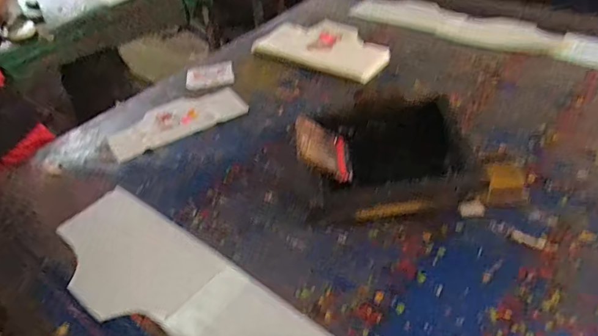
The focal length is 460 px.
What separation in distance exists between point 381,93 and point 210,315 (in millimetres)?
502

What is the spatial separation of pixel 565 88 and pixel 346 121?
19.30 inches

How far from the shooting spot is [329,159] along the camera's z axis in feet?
2.50

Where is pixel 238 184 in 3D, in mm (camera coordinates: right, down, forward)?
(-105, 28, 800)

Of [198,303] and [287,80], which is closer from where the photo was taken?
[198,303]

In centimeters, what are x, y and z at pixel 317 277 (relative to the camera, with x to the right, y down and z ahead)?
(2.6, 15.3, 63.8)

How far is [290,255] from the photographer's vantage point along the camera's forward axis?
67.6 cm

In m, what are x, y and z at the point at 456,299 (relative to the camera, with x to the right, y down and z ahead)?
(0.206, 0.172, 0.599)

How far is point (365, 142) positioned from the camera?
86.0 centimetres

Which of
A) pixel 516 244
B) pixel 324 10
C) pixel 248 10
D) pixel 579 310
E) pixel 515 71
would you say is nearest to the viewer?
pixel 579 310

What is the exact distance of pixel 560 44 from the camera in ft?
3.66

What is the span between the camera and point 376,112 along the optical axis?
0.86 metres

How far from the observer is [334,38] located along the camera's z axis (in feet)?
3.84

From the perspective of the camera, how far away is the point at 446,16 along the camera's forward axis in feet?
4.26

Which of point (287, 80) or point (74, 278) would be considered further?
point (287, 80)

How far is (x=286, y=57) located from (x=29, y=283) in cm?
73.1

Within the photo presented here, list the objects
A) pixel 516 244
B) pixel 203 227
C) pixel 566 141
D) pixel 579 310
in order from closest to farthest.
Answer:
1. pixel 579 310
2. pixel 516 244
3. pixel 203 227
4. pixel 566 141

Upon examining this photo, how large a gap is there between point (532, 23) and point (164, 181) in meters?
1.05

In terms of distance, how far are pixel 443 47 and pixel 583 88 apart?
323 mm

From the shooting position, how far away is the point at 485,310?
1.918ft

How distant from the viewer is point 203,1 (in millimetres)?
1981

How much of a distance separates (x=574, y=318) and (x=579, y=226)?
166 mm

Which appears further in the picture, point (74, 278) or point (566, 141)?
point (566, 141)
